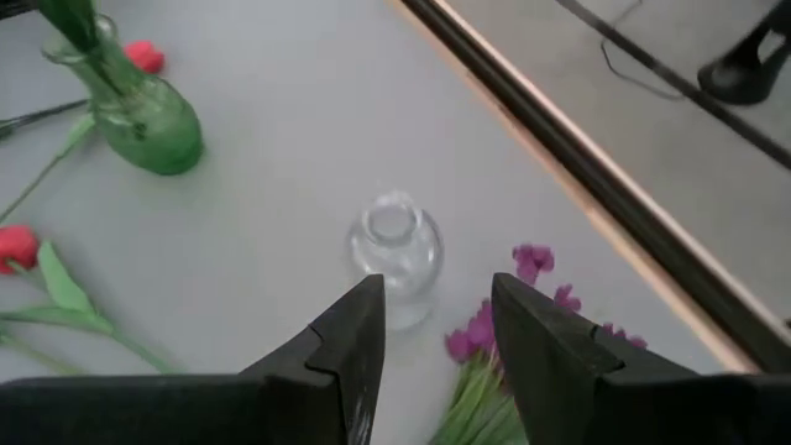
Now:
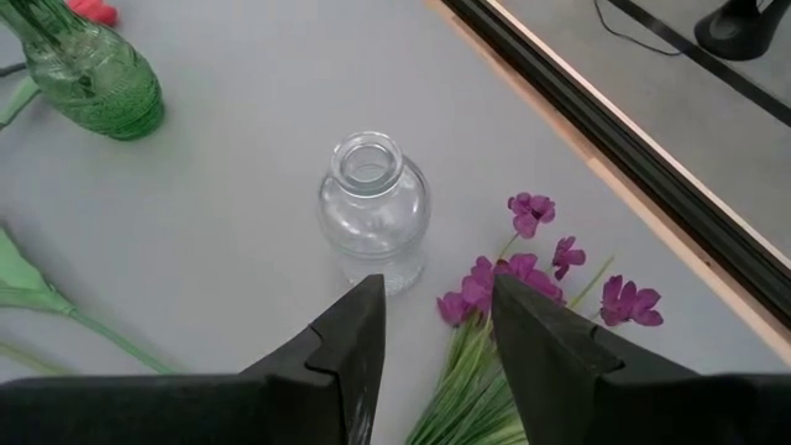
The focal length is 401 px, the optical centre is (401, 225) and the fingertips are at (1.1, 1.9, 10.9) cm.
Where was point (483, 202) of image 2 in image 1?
[491, 248]
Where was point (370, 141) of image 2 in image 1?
[395, 202]
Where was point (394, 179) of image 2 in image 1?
[414, 234]
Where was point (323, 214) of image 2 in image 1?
[348, 259]
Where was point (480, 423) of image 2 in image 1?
out of view
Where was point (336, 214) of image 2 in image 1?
[361, 259]
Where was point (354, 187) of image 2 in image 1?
[378, 239]
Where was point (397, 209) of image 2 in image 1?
[414, 259]
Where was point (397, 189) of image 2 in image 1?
[415, 242]
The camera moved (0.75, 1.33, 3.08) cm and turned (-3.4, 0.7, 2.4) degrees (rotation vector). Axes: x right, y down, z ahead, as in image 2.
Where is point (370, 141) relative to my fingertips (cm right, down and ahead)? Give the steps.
Match in image 1: (395, 202)
Lens distortion: small
With the camera's turn undone = (395, 202) rotated by (3.4, -0.7, -2.4) degrees = (389, 178)
Shift in y = 178 − 141 = 37 px
Pixels from centre = 178 − 225 = -47 px
Depth = (focal length × move down − pixels from centre × move ahead) / shift = (401 × 1.33 − (-47) × 3.08) / 37 = (533.33 − (-144.76)) / 37 = 678.09 / 37 = 18.3 cm
Right of the camera = (x − centre x) × depth / focal length = (370 − 401) × 18.3 / 401 = -1.4 cm
Down from the camera = (y − centre y) × depth / focal length = (141 − 225) × 18.3 / 401 = -3.8 cm
Offset = (right, down, depth) − fingertips = (-1.4, -3.8, 18.3) − (1.1, 1.9, 10.9) = (-2.5, -5.7, 7.4) cm
Between the fingers? no
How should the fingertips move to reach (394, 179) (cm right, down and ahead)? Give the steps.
Match in image 1: (414, 234)
Lens distortion: small
With the camera's turn undone = (414, 234) rotated by (3.4, -0.7, -2.4) degrees = (409, 210)
Shift in y = 210 − 179 = 31 px
Pixels from centre = 210 − 225 = -15 px
Depth = (focal length × move down − pixels from centre × move ahead) / shift = (401 × 1.33 − (-15) × 3.08) / 31 = (533.33 − (-46.2)) / 31 = 579.53 / 31 = 18.7 cm
Right of the camera = (x − centre x) × depth / focal length = (394 − 401) × 18.7 / 401 = -0.3 cm
Down from the camera = (y − centre y) × depth / focal length = (179 − 225) × 18.7 / 401 = -2.1 cm
Offset = (right, down, depth) − fingertips = (-0.3, -2.1, 18.7) − (1.1, 1.9, 10.9) = (-1.4, -4.0, 7.8) cm
Between the fingers? no
